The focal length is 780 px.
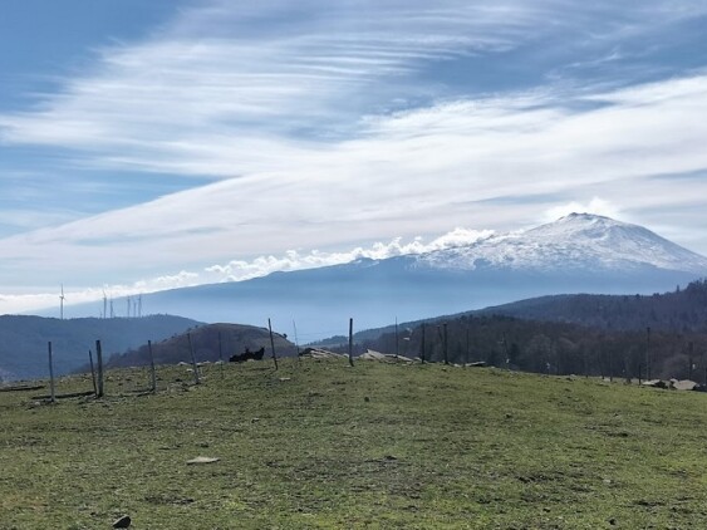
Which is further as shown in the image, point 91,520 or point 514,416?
point 514,416

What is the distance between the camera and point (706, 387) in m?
54.9

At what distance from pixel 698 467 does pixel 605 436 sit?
5.02 metres

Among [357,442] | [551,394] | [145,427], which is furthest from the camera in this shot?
[551,394]

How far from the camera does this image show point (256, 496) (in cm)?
1591

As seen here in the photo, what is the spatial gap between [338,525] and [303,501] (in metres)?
2.06

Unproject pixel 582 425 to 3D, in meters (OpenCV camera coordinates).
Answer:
(7.87, 5.52, 26.31)

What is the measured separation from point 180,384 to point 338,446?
2082cm

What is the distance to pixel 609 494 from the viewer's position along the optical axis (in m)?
16.0

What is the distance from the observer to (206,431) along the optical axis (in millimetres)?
25322

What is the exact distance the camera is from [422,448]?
20.7 meters

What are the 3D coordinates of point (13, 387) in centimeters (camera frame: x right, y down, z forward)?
(-2021, 731, 4750)

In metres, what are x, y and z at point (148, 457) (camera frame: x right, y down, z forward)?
(-5.39, 5.10, 20.87)

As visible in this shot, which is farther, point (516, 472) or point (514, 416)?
point (514, 416)

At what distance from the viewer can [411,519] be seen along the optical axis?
13.8 m

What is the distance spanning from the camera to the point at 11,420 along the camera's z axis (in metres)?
31.3

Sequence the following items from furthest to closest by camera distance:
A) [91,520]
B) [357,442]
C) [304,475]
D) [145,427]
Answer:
1. [145,427]
2. [357,442]
3. [304,475]
4. [91,520]

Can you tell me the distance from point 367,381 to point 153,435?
12.6 metres

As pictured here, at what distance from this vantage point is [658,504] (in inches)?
595

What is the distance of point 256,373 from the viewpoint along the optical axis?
136 feet

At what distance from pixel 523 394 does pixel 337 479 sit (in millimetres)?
19018

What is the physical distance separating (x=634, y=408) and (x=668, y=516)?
19.0 metres
